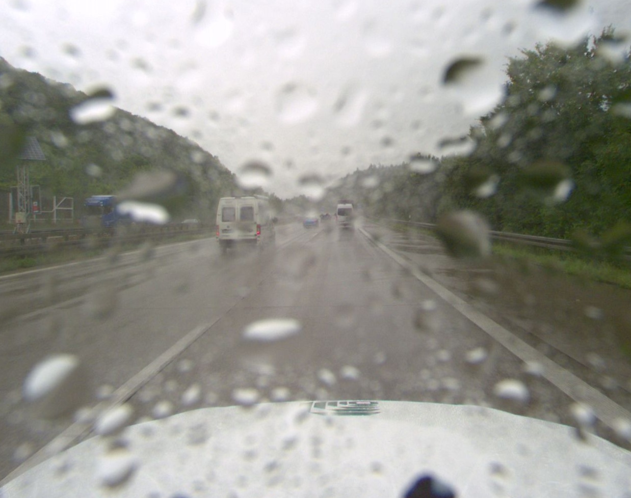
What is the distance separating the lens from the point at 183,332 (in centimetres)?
699

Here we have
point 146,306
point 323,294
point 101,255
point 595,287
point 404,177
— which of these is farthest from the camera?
point 404,177

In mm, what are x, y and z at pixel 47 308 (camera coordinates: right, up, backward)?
(-4739, -1018, -9029)

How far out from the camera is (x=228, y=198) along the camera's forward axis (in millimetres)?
20310

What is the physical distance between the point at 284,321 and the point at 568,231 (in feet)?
54.0

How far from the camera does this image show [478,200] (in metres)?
36.8

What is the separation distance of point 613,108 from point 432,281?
1382cm

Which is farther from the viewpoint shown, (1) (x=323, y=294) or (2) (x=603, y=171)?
(2) (x=603, y=171)

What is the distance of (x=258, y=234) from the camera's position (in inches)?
803

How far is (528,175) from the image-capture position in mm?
25035

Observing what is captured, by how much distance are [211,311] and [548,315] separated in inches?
212

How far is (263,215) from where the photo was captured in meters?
22.1

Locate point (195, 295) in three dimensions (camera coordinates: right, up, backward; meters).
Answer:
(-2.43, -0.91, -10.35)

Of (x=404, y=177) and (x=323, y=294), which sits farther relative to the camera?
(x=404, y=177)

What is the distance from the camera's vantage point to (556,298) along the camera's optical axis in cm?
904

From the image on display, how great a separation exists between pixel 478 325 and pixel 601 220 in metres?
14.7

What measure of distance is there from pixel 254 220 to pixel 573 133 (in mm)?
13706

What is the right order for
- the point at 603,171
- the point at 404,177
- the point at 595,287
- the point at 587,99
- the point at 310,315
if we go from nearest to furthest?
the point at 310,315 < the point at 595,287 < the point at 603,171 < the point at 587,99 < the point at 404,177

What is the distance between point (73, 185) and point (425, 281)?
217 feet

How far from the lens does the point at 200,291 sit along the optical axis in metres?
10.6

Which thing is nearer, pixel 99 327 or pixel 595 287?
pixel 99 327

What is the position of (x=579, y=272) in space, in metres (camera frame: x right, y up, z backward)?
(6.28, -0.52, -11.58)

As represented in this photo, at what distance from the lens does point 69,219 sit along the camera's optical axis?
6612cm
